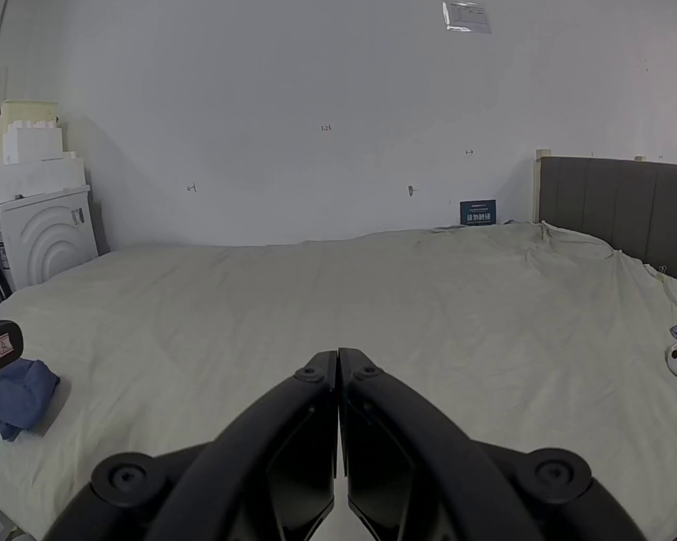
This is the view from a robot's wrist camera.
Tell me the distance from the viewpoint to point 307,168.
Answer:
That's 118.8 cm.
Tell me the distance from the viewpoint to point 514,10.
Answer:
That's 86.0 cm.
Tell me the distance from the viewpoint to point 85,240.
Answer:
That's 114.1 cm.
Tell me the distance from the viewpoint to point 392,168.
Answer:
That's 117.4 cm.
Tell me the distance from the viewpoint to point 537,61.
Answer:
That's 94.6 cm.
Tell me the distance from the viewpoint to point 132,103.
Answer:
That's 109.3 cm.
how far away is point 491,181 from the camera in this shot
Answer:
Close to 117.0 cm.
